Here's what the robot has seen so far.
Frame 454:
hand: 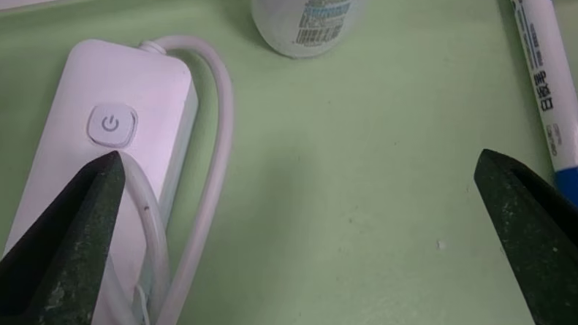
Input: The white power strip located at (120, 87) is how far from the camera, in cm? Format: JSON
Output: {"value_cm": 18}
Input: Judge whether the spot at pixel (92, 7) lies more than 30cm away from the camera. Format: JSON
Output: {"value": false}
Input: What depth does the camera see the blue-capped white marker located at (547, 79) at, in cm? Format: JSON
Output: {"value_cm": 22}
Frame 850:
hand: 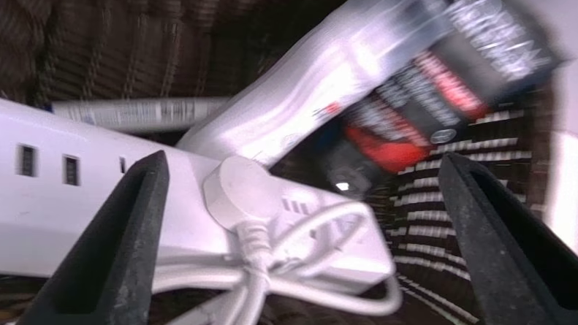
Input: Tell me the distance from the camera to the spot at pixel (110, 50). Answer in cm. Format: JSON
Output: {"value_cm": 28}
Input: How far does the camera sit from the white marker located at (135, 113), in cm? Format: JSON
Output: {"value_cm": 27}
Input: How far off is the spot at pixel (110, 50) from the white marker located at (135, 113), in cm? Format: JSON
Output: {"value_cm": 5}
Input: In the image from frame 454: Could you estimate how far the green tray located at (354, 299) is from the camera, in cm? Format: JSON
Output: {"value_cm": 20}
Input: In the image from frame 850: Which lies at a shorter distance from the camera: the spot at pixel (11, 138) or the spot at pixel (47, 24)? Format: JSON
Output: {"value": "spot at pixel (11, 138)"}
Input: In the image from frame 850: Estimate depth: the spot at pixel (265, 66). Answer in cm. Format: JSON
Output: {"value_cm": 32}
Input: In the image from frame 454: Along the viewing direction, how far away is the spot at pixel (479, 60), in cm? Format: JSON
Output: {"value_cm": 23}
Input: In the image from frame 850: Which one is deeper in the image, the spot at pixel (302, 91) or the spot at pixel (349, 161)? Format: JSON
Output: {"value": "spot at pixel (349, 161)"}
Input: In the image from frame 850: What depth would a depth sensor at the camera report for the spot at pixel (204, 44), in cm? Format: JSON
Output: {"value_cm": 31}
